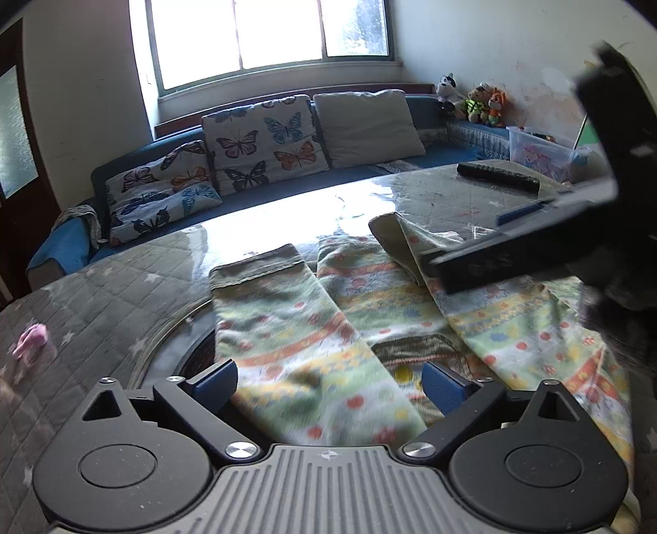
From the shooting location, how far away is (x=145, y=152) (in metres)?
1.361

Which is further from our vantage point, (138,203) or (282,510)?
(138,203)

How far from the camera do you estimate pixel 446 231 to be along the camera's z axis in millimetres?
353

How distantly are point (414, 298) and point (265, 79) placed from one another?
2529mm

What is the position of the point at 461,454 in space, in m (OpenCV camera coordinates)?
(0.029, 0.038, 0.058)

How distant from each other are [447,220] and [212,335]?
1.019 ft

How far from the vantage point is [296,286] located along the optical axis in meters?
0.293

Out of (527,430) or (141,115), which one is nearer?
(527,430)

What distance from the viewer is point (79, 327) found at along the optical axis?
10.77 inches

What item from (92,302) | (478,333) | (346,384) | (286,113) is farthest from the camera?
(286,113)

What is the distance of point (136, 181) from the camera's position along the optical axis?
132.6cm

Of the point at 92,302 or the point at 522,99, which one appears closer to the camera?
the point at 92,302

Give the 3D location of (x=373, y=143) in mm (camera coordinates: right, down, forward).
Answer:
(223, -844, 1645)

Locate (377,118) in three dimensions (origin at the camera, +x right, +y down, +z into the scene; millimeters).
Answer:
(258, -1017, 1618)

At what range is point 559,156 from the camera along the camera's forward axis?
1.071m

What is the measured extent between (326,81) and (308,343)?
2686mm

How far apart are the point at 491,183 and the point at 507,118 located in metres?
1.636

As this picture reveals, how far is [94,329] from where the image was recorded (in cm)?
27.0

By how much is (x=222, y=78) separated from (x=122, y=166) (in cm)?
120.9

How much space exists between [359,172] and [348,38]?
1718mm

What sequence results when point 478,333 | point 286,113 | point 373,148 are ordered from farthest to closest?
point 373,148
point 286,113
point 478,333

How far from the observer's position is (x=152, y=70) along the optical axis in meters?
1.582

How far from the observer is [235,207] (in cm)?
133.2
